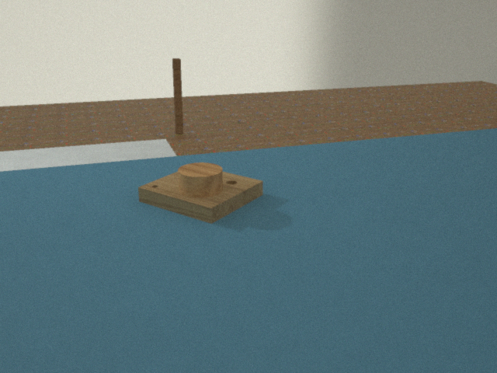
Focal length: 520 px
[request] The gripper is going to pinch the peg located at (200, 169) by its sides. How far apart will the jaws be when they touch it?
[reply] 5.4 centimeters.
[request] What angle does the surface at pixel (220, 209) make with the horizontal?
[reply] 90°.
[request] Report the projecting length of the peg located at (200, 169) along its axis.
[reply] 2.6 centimeters.
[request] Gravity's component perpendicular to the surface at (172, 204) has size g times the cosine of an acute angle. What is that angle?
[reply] 90°.
